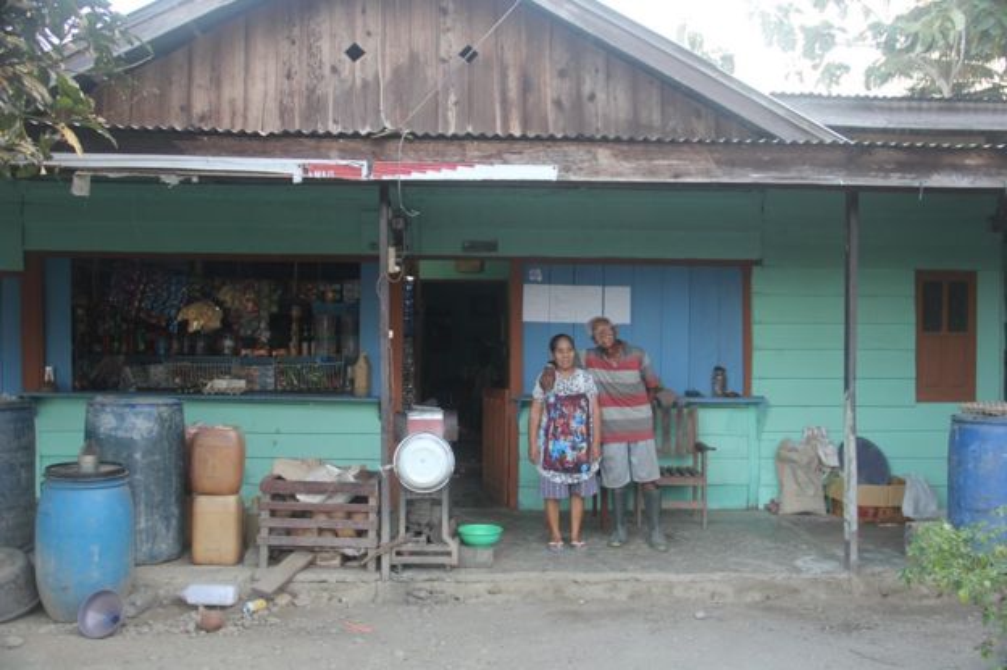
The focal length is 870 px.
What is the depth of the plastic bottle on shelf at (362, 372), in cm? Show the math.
Endpoints: (362, 352), (362, 397)
Real size ≈ 38.9 cm
Apparent size = 397 - 352 = 45 px
Distance = focal length · real size / apparent size = 870 · 38.9 / 45 = 752.1 cm
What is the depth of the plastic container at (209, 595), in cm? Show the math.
Endpoints: (180, 594), (239, 595)
Real size ≈ 37.0 cm
Apparent size = √((239 - 180)² + (595 - 594)²) = 59 px
Distance = focal length · real size / apparent size = 870 · 37.0 / 59 = 545.6 cm
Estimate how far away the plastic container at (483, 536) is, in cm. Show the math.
Endpoints: (457, 534), (502, 534)
Real size ≈ 31.8 cm
Apparent size = 502 - 457 = 45 px
Distance = focal length · real size / apparent size = 870 · 31.8 / 45 = 614.8 cm
